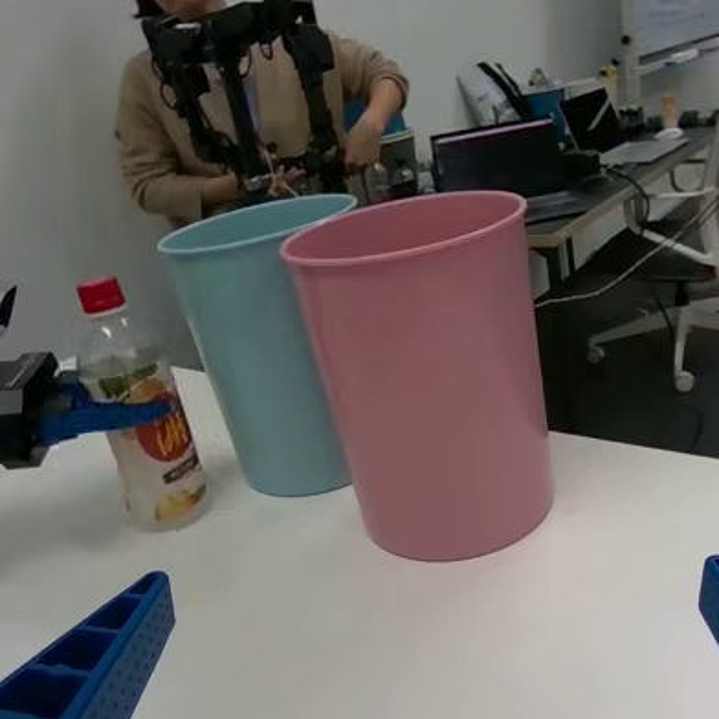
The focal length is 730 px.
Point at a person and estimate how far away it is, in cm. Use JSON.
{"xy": [154, 132], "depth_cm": 152.5}
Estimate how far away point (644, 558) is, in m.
0.461
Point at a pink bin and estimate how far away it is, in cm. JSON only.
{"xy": [433, 378], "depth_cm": 43.9}
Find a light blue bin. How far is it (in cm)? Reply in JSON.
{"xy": [266, 340], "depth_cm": 54.7}
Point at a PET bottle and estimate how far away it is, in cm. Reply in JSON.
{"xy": [143, 422], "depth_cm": 55.9}
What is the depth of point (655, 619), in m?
0.413
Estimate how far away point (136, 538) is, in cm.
59.2
